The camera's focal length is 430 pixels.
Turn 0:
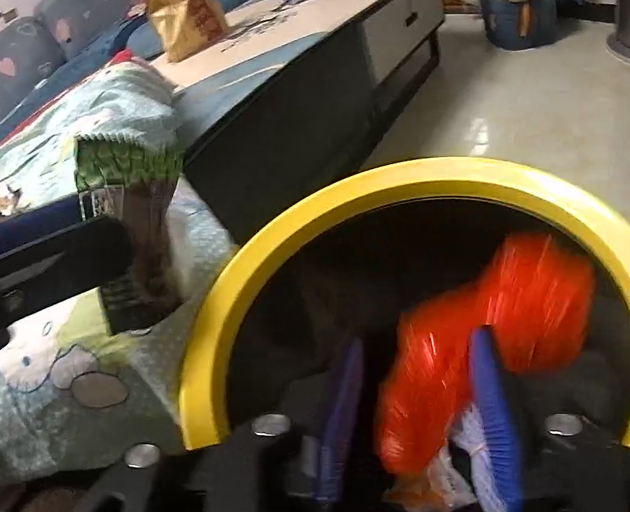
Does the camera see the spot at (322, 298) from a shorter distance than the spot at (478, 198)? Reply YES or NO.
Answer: NO
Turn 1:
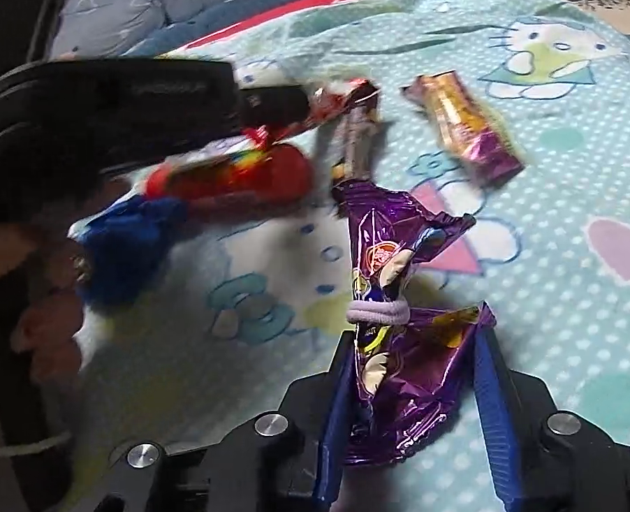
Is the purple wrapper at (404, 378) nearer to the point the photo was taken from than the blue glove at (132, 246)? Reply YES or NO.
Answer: YES
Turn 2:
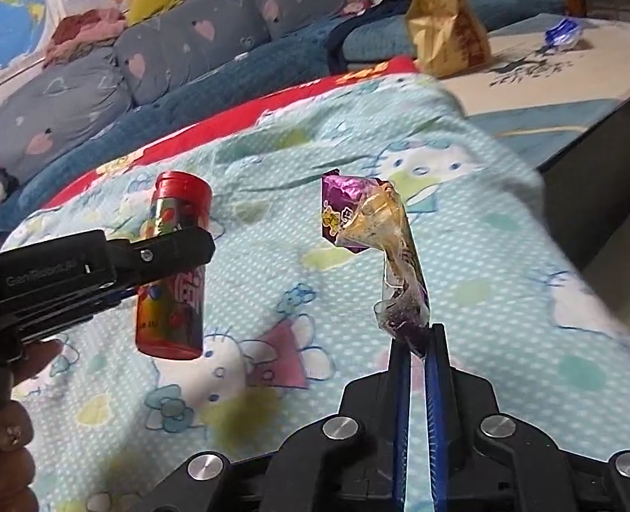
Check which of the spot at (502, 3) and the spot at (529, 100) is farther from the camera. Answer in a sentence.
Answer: The spot at (502, 3) is farther.
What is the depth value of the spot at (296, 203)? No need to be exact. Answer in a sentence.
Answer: It's 35 centimeters away.
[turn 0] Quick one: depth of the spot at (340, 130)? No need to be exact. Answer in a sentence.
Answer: The camera is 103 centimeters from the spot at (340, 130).
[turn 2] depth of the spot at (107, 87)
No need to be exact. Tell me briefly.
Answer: Roughly 222 centimeters from the viewpoint.
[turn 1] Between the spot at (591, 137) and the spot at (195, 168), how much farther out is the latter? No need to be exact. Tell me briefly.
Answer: Roughly 4 centimeters farther from the camera.
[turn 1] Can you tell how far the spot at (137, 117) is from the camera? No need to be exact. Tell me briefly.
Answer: 11 centimeters from the camera.
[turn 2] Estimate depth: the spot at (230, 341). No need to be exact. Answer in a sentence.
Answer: That's 26 centimeters.
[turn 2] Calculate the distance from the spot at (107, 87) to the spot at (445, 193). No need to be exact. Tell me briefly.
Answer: Just about 254 centimeters.
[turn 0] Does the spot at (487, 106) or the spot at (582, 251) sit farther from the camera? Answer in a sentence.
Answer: My answer is the spot at (487, 106).
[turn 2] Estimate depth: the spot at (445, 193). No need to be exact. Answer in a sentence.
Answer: That's 28 centimeters.
